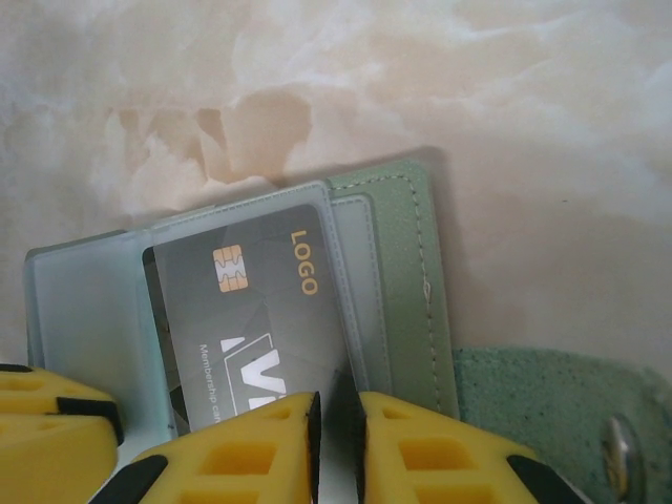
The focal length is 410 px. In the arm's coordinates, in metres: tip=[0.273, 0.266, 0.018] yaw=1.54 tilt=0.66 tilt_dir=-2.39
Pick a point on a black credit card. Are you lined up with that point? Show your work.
Black credit card: pixel (253, 336)
Spot straight below the gripper: (341, 410)
Offset right in the image ≈ -0.024 m
Offset up in the image ≈ 0.016 m
Image right, in the arm's axes = (cos(yaw), sin(yaw)) = (cos(1.54), sin(1.54)) = (0.031, 1.000)
Image up, in the arm's axes = (-sin(yaw), cos(yaw)) = (-1.000, 0.031)
Move = offset right · image right + offset up · image up = -0.024 · (0.031, 1.000) + 0.016 · (-1.000, 0.031) = (-0.017, -0.024) m
Goal = tip + move = (0.273, 0.266) + (-0.017, -0.024) = (0.256, 0.242) m
Length of the move = √((-0.017)² + (-0.024)²) = 0.029 m
Lined up (within 0.02 m)? 0.029 ≥ 0.02, so no
